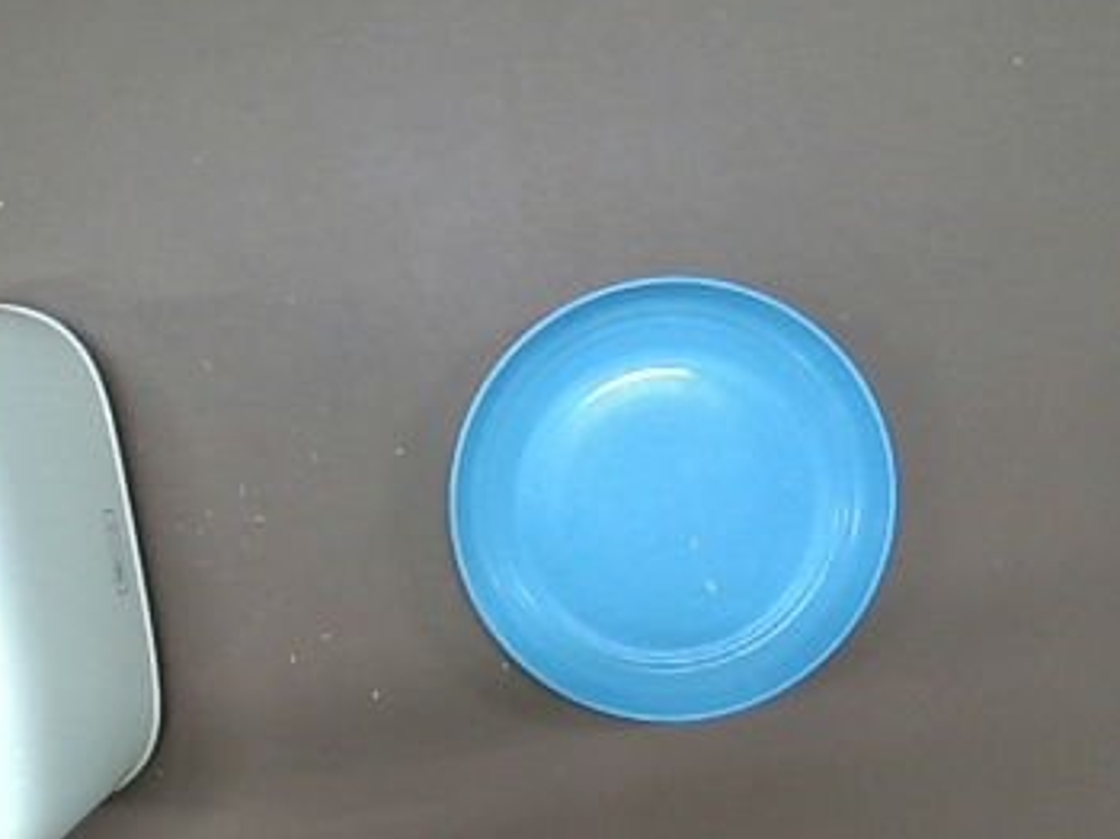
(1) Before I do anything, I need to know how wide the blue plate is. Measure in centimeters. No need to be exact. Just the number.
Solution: 20
